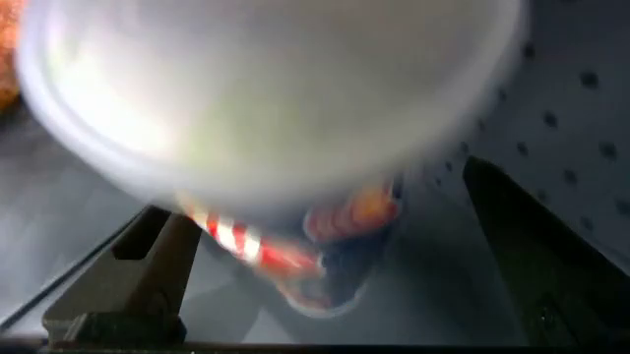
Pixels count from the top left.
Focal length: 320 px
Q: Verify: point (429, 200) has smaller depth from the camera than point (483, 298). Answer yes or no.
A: No
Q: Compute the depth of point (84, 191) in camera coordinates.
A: 26.0 cm
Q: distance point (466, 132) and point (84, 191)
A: 28.5 cm
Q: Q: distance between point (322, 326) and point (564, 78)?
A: 18.5 cm
